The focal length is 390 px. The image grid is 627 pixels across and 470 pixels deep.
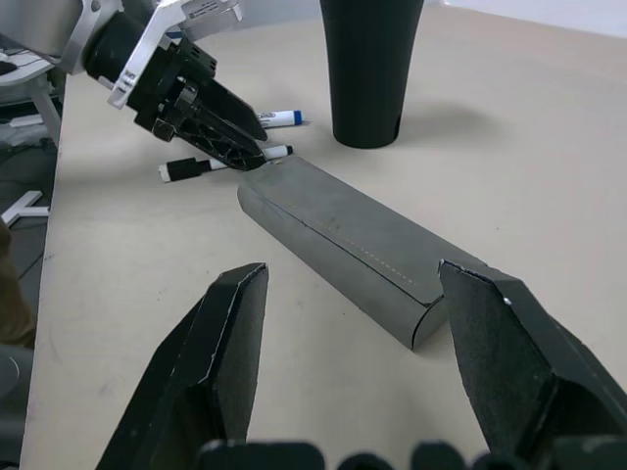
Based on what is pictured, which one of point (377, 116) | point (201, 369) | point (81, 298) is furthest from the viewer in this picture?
point (377, 116)

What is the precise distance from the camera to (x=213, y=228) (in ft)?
0.830

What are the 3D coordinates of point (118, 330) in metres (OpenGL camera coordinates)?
(-0.098, -0.050, -0.197)

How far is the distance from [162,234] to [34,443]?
0.422 ft

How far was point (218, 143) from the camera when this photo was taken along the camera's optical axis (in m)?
0.279

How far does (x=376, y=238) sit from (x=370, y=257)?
0.014 metres

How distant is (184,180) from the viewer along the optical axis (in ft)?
0.971

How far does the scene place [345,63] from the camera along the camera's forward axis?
0.270 metres

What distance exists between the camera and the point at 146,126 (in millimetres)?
261

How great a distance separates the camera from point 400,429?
149mm

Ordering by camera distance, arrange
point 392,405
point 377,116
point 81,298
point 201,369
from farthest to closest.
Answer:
point 377,116 → point 81,298 → point 392,405 → point 201,369

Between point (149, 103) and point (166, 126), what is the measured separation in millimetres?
18

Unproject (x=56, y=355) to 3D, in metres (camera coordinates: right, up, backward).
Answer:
(-0.124, -0.060, -0.188)

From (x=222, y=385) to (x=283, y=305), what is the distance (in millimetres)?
138

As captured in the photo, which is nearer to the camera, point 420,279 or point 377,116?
point 420,279

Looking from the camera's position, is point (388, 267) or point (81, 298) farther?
point (81, 298)

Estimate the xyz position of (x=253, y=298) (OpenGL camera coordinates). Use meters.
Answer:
(-0.012, -0.014, -0.086)

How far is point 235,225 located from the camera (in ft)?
0.836

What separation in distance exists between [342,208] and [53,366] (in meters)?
0.164

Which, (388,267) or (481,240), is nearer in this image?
(388,267)

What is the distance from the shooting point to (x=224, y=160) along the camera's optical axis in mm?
288

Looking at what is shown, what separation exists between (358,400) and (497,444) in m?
0.092

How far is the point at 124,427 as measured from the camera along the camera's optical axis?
2.18 inches
